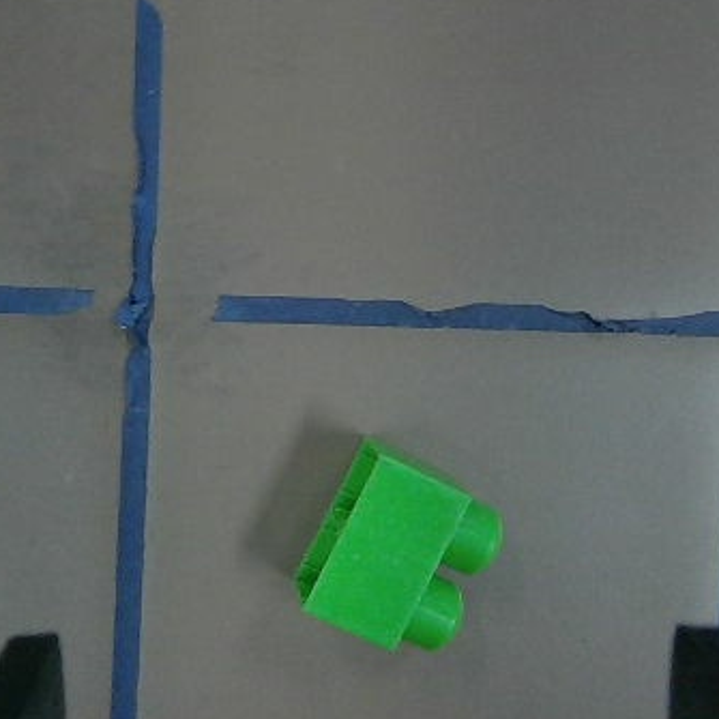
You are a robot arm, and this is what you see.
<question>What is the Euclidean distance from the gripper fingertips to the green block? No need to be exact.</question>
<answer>roughly 19 cm</answer>
